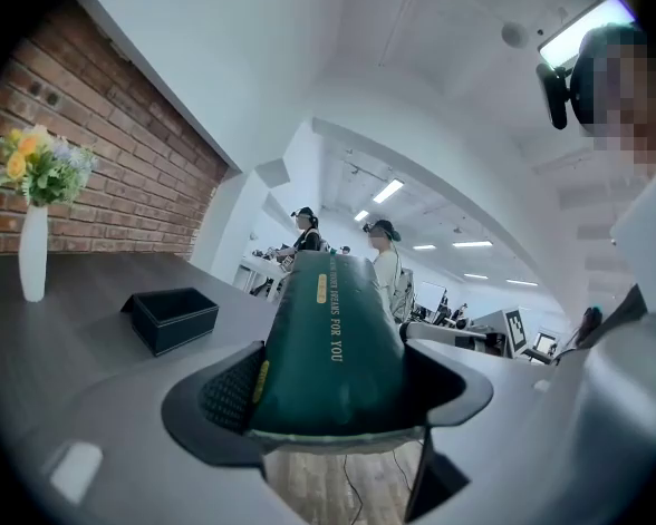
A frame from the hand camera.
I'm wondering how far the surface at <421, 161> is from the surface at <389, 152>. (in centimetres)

about 27.0 centimetres

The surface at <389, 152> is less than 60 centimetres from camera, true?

nope

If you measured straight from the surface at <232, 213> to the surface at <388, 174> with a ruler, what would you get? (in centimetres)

about 290.8 centimetres

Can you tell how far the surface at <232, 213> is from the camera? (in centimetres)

about 101.6 centimetres

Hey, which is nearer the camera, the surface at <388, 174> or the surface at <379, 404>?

the surface at <379, 404>

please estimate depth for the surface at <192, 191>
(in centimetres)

about 78.3 centimetres

